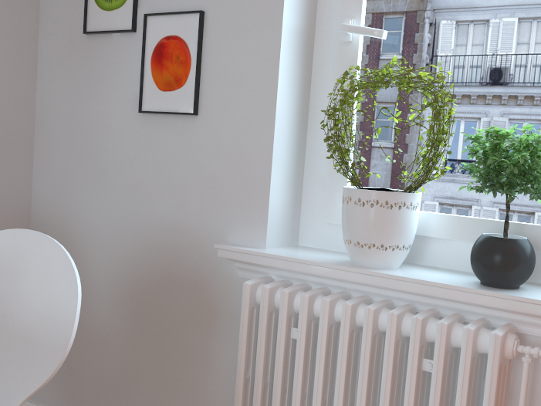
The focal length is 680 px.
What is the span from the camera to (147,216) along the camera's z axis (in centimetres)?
231

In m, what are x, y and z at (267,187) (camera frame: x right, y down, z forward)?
(-0.01, -0.05, 2.03)

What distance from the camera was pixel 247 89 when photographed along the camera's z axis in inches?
81.3

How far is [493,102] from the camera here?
1.82m

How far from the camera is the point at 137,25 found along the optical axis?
2317mm

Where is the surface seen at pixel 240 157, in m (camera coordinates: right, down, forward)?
(-0.09, -0.14, 2.08)

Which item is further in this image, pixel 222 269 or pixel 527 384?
pixel 222 269

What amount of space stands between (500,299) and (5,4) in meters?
1.97

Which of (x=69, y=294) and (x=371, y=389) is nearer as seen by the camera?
(x=69, y=294)

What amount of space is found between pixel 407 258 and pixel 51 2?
1.61m

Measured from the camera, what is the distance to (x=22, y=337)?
4.96 ft

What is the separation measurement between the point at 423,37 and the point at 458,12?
0.38ft

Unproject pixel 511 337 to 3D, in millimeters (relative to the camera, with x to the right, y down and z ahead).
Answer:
(553, 309, 1547)

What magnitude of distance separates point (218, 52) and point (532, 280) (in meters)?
1.14

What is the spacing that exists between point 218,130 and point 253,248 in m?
0.39

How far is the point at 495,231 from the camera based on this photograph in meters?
1.81

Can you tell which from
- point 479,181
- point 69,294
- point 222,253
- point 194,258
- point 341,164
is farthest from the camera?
point 194,258

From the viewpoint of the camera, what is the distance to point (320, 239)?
2.14 m

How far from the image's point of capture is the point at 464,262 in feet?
6.17

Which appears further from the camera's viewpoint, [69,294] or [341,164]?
[341,164]

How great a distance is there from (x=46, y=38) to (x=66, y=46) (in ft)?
0.39

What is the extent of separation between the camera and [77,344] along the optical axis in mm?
2516

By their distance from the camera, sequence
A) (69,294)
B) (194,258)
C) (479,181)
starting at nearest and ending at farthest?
(69,294)
(479,181)
(194,258)
